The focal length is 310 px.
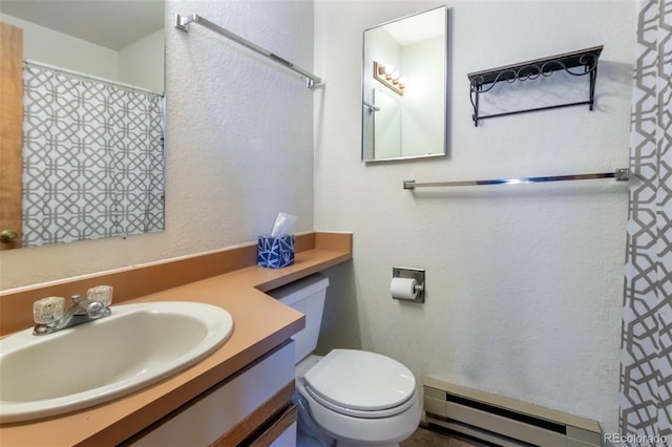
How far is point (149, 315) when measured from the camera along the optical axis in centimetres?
82

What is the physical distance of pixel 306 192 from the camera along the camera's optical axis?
1.71 m

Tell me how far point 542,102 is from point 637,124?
12.0 inches

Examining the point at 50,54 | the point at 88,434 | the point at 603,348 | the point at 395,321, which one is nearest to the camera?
the point at 88,434

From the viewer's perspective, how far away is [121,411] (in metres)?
0.46

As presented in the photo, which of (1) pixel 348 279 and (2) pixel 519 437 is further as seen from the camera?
(1) pixel 348 279

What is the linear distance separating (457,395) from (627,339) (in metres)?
0.66

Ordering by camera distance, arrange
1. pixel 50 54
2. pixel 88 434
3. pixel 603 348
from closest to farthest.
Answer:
pixel 88 434 < pixel 50 54 < pixel 603 348

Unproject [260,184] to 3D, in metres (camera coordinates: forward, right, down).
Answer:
(1.42, -0.34, -0.18)

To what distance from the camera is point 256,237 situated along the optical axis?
1.40 meters

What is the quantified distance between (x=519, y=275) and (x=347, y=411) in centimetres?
86

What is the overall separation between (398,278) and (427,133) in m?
0.69

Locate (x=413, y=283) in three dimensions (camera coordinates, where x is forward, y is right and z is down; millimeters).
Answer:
(1435, 353, 276)

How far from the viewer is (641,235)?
107cm

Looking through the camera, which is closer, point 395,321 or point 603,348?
point 603,348

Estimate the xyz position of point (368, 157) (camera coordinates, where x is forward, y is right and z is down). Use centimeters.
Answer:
(159, 16, -33)

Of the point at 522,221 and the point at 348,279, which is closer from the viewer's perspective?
the point at 522,221

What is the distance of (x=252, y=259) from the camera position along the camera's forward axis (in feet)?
4.45

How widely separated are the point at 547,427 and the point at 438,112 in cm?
136

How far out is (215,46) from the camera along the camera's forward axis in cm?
120

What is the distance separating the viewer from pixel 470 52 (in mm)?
1354

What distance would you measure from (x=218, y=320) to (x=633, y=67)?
1.56m

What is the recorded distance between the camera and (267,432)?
73cm
